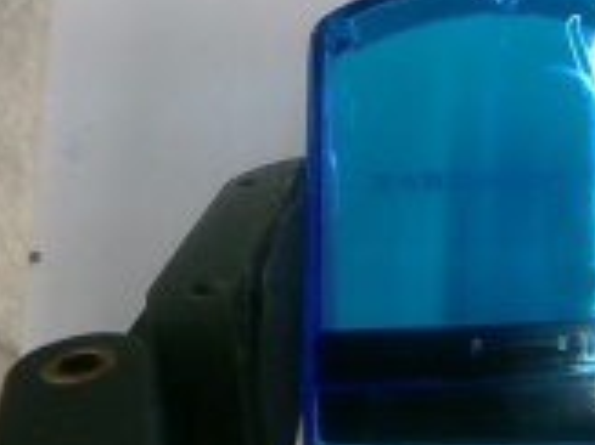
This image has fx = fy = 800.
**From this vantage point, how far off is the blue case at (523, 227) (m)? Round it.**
0.09 m

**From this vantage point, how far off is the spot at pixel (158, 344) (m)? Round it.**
0.07 m

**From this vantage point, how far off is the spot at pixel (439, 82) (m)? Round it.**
0.09 m

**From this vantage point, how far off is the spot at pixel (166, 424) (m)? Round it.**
0.07 m

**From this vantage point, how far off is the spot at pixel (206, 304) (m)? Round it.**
0.07 m

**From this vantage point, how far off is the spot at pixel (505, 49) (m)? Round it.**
0.09 m

